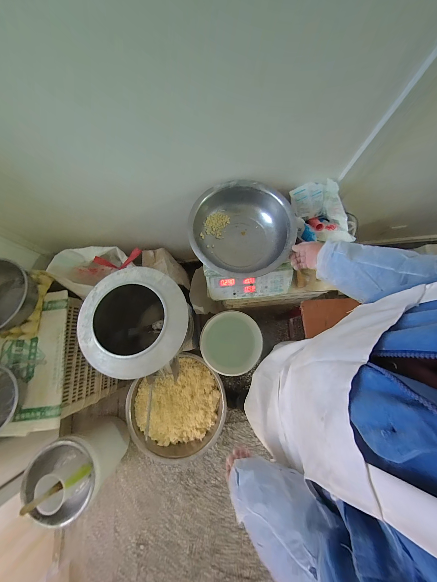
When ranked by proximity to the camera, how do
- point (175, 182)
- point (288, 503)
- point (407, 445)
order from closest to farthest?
point (407, 445)
point (288, 503)
point (175, 182)

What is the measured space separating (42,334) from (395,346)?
1.040m

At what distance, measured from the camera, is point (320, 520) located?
25.5 centimetres

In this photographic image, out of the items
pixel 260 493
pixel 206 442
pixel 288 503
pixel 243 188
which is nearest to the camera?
pixel 288 503

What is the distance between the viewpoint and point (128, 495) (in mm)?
1118

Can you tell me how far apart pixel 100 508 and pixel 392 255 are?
1800 millimetres

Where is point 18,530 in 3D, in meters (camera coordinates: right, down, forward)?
(-1.024, 1.233, 0.990)

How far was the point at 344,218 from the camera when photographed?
2.230 feet

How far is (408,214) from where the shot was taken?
99.3cm

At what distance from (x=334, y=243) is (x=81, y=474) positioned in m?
1.274

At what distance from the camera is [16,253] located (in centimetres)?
85.7

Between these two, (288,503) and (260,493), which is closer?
(288,503)

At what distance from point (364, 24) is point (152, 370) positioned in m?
0.806

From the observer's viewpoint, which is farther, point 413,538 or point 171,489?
point 171,489

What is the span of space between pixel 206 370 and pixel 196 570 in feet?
3.312

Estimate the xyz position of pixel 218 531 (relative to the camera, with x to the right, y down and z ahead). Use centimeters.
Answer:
(0.1, 133.0, 106.7)

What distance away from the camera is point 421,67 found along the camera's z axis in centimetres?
40.5

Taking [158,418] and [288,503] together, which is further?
[158,418]

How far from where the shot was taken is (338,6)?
0.687ft

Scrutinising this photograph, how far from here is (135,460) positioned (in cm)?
115.9

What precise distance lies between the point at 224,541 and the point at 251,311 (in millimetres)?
1271

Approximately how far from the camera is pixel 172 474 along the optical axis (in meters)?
1.141

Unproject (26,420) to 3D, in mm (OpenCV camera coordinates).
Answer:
(-690, 466, 692)
